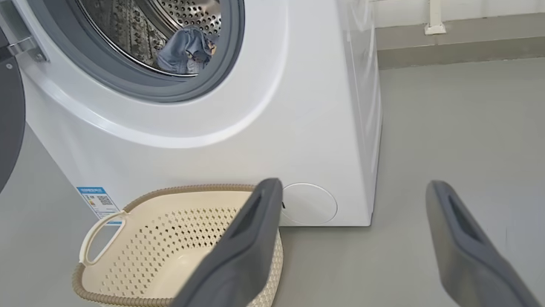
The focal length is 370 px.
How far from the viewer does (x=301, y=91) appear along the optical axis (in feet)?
1.65

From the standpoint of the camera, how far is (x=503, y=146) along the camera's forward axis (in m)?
0.73

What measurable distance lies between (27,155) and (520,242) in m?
1.34

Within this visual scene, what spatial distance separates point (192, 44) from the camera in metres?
0.63

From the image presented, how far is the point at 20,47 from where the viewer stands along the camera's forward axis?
58.4cm

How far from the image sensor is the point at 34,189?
1.09 m

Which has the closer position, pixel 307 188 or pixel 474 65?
pixel 307 188

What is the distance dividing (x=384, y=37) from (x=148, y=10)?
76.4cm

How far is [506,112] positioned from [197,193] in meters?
0.74

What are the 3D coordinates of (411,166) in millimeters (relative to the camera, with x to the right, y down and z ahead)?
(299, 29, 759)

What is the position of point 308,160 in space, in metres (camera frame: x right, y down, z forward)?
(0.057, 0.012, 0.577)

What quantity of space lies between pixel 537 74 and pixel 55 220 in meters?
1.31

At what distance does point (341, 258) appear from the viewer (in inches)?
24.41

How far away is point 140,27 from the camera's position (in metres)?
0.79

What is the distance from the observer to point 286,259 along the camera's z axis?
25.60 inches

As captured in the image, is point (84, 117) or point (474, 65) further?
point (474, 65)

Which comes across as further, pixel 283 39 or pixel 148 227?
pixel 148 227

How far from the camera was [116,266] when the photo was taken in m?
0.64

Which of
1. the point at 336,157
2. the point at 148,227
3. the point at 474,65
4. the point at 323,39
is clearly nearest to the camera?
the point at 323,39

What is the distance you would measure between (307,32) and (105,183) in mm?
495

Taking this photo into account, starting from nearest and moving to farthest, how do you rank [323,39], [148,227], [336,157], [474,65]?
1. [323,39]
2. [336,157]
3. [148,227]
4. [474,65]

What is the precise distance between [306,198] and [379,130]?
0.29 meters

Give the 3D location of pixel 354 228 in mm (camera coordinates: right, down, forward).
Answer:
(149, 137, 663)
